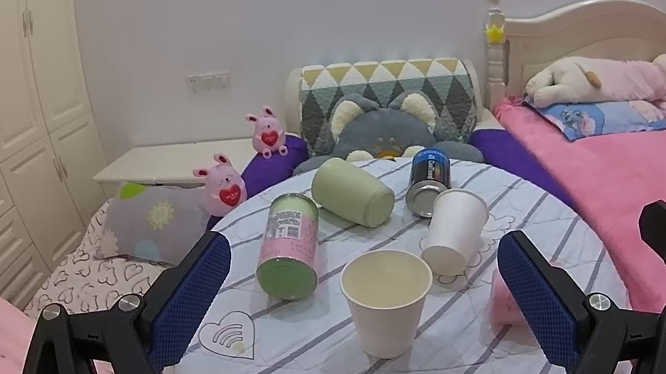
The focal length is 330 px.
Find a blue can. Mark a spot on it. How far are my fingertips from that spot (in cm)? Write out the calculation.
Where the fingertips would meet: pixel (361, 224), depth ≈ 13.1 cm
Blue can: pixel (431, 165), depth ≈ 45.1 cm
Ahead = object depth − fingertip depth = 45.1 − 13.1 = 32.0 cm
Right of the fingertips ≈ 9.9 cm
Down from the fingertips ≈ 0.2 cm
Total distance = √(ahead² + right² + down²) = √(32.0² + 9.9² + 0.2²) = 33.5 cm
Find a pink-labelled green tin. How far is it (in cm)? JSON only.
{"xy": [285, 272], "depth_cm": 29.6}
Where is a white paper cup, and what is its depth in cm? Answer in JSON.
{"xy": [385, 286], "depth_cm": 26.0}
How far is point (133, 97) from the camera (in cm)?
140.5
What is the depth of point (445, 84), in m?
1.15
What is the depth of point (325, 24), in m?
1.24
